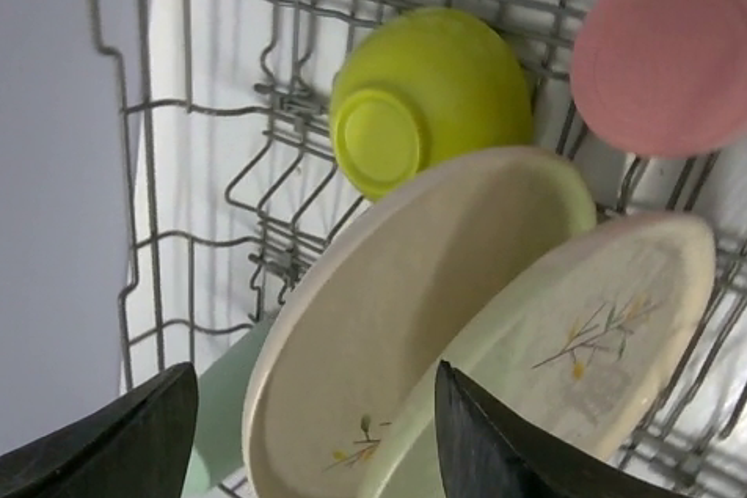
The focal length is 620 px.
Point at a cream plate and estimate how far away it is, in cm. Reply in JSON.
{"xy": [371, 318], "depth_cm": 24.9}
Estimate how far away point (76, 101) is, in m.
0.46
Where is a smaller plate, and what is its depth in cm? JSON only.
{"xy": [576, 346], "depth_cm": 24.6}
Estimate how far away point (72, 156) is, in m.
0.48
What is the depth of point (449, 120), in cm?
27.3
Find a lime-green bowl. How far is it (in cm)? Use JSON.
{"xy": [433, 90], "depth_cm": 27.1}
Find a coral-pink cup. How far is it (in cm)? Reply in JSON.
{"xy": [702, 43], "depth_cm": 16.2}
